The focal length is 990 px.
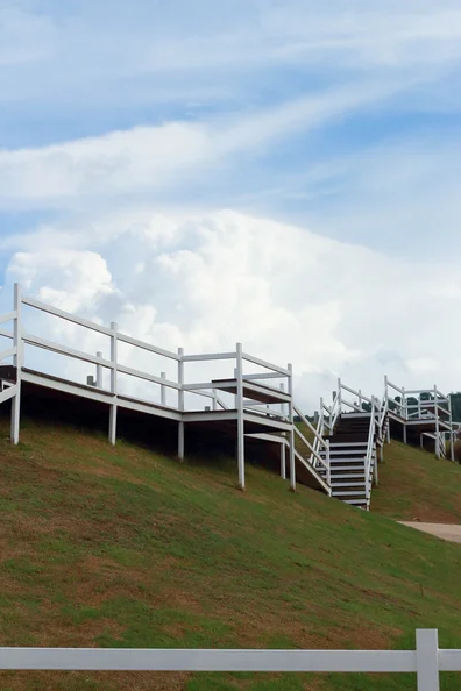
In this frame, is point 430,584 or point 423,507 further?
point 423,507

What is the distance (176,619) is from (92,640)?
161 cm

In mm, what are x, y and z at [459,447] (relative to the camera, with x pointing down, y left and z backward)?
(5378, -12072, -52162)

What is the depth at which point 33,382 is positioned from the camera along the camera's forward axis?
18.4 m

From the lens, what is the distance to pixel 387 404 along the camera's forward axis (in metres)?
44.5

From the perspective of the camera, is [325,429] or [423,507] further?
[325,429]

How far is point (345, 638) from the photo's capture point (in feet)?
45.3

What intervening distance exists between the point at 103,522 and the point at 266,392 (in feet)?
34.4

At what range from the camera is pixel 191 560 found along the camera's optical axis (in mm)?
15410

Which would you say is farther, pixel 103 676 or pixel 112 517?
pixel 112 517

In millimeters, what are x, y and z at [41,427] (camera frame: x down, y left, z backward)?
(1606, 3700, -19330)

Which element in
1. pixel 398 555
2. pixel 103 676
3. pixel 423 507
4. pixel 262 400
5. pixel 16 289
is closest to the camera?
pixel 103 676

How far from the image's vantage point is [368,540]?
75.9ft

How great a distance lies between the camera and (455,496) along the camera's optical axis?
38.4 metres

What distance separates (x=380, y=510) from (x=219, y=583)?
826 inches

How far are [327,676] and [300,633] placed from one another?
107 cm

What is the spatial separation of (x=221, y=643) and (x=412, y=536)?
13879 millimetres

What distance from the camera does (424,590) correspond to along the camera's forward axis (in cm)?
1974

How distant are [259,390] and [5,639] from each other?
48.3ft

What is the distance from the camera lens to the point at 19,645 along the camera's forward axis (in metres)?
10.8

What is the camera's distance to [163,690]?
10.5 m

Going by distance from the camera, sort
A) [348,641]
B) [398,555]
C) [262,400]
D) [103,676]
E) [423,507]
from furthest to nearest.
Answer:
[423,507] → [262,400] → [398,555] → [348,641] → [103,676]

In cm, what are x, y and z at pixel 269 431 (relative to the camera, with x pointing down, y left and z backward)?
(222, -101, -2566)
